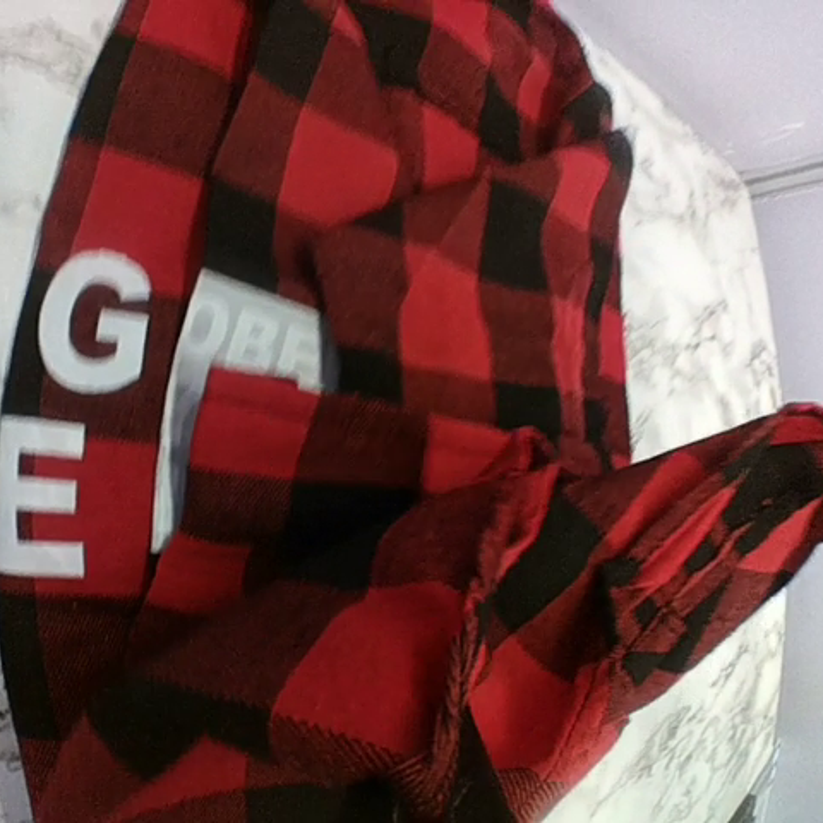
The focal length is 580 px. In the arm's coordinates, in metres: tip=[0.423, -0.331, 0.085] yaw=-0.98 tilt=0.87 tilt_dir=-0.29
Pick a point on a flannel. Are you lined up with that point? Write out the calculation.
Flannel: at (415, 600)
Spot straight below the gripper: (236, 628)
Error right in the picture: about 0.005 m
Error up in the picture: about 0.021 m
Picture right, in the arm's axes = (cos(yaw), sin(yaw)) = (cos(-0.98), sin(-0.98)) = (0.557, -0.830)
Picture up, in the arm's axes = (-sin(yaw), cos(yaw)) = (0.830, 0.557)
Move = error right * picture right + error up * picture up = 0.005 * (0.557, -0.830) + 0.021 * (0.830, 0.557) = (0.020, 0.008) m
Target = tip + move = (0.423, -0.331) + (0.020, 0.008) = (0.443, -0.323) m
Length of the move = sqrt(0.020^2 + 0.008^2) = 0.022 m
Lined up (within 0.02 m)? 0.022 >= 0.02, so no
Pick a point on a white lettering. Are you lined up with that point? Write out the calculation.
White lettering: at (23, 436)
Spot straight below the gripper: (236, 628)
Error right in the picture: about -0.059 m
Error up in the picture: about 0.053 m
Picture right, in the arm's axes = (cos(yaw), sin(yaw)) = (cos(-0.98), sin(-0.98)) = (0.557, -0.830)
Picture up, in the arm's axes = (-sin(yaw), cos(yaw)) = (0.830, 0.557)
Move = error right * picture right + error up * picture up = -0.059 * (0.557, -0.830) + 0.053 * (0.830, 0.557) = (0.011, 0.078) m
Target = tip + move = (0.423, -0.331) + (0.011, 0.078) = (0.434, -0.253) m
Length of the move = sqrt(0.011^2 + 0.078^2) = 0.079 m
Lined up (within 0.02 m)? 0.079 >= 0.02, so no
